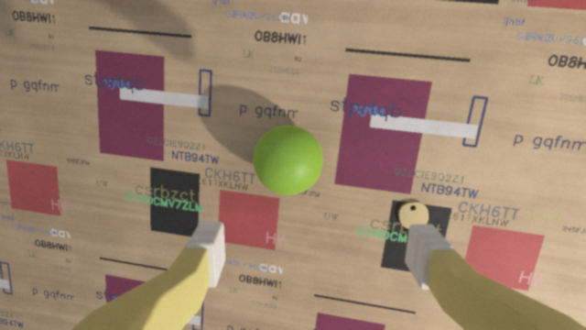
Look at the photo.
The distance separating the key @ (x=413, y=214) and the ball @ (x=287, y=159) is roughly 9.7 centimetres.
The ball @ (x=287, y=159) has a depth from the camera of 17.9 centimetres.
The camera is separated from the key @ (x=413, y=214) by 21.6 centimetres.
